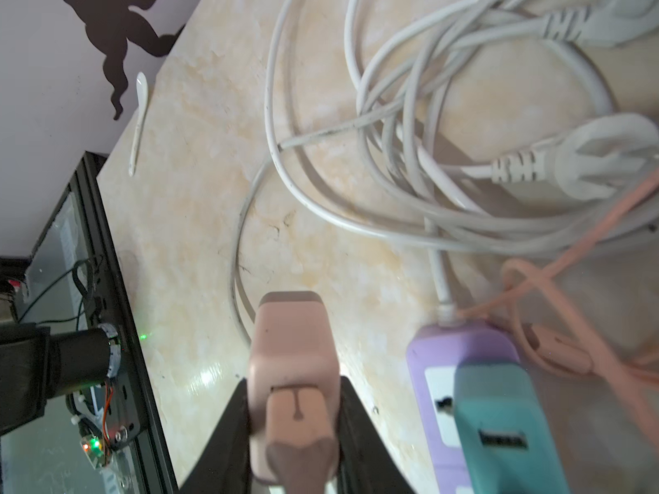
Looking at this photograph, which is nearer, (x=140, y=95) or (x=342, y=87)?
(x=342, y=87)

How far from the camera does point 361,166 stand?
0.21 meters

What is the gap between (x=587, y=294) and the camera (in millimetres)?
154

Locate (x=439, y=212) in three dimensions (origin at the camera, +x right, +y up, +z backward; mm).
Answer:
(55, 17, -151)

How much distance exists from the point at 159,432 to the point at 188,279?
0.16 metres

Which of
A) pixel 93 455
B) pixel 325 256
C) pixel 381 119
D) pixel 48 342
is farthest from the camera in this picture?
pixel 93 455

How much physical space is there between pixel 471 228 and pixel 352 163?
96 mm

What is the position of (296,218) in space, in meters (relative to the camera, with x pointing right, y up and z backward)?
(-0.029, 0.022, -0.227)

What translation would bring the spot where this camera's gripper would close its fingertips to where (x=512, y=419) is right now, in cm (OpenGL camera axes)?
(7.1, -0.4, -0.3)

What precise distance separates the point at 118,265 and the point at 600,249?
461 millimetres

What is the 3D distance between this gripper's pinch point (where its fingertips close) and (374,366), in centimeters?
11.0

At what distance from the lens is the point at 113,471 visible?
0.30 metres

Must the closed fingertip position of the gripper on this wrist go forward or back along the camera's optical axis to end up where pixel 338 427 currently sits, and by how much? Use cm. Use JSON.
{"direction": "back", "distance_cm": 1.7}

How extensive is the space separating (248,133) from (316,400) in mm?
243

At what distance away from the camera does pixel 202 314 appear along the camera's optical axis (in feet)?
0.88

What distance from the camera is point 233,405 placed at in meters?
0.08

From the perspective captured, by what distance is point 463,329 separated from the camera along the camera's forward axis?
151 mm

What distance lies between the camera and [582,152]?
0.13 meters

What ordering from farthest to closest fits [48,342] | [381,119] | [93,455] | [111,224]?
[111,224]
[93,455]
[48,342]
[381,119]

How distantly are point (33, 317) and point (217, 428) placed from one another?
65.5 centimetres

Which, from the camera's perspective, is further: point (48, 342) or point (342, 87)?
point (48, 342)

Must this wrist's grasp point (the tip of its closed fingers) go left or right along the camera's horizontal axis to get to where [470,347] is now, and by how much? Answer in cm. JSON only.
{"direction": "right", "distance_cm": 7.9}

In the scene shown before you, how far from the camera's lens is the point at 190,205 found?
286 millimetres

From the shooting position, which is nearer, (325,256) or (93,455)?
(325,256)

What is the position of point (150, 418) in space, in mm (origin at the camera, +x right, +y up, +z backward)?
(-197, -176, -289)

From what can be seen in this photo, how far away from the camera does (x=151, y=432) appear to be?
28.9 cm

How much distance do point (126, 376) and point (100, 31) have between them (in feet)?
1.36
